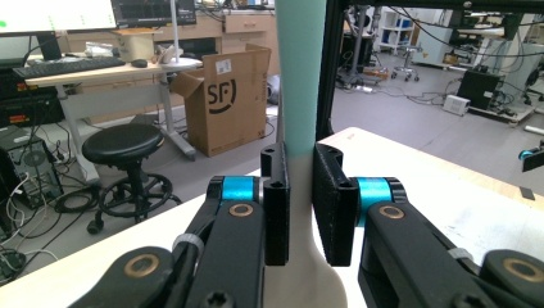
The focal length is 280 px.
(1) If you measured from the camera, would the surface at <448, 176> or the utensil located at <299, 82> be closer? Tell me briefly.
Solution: The utensil located at <299, 82>, I think.
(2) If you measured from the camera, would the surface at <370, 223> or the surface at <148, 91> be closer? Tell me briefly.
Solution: The surface at <370, 223>, I think.
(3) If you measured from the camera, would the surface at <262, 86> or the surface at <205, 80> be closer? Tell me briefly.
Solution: The surface at <205, 80>, I think.
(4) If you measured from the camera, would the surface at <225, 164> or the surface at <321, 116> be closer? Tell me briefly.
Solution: The surface at <321, 116>, I think.
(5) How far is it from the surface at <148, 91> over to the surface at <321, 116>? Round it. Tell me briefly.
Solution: They're about 1.2 m apart.
